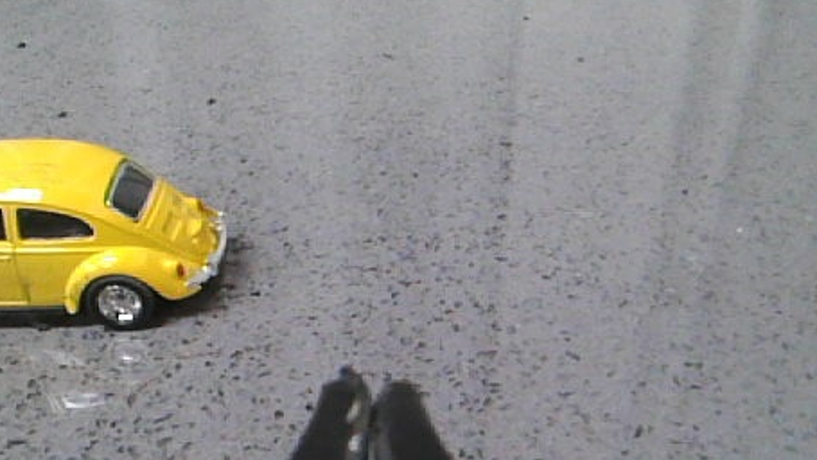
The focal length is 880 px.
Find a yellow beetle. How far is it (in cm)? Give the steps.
Pixel: (45, 221)
Edge pixels: (18, 139), (18, 306)
Size in the image = 306 - 139 = 167 px
Physical size: about 4.7 cm
Distance from the camera = focal length * physical size / size in the image = 880 * 4.7 / 167 = 24.8 cm
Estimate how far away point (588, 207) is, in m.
0.29
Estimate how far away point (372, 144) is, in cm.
33.6
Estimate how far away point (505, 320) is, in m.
0.24
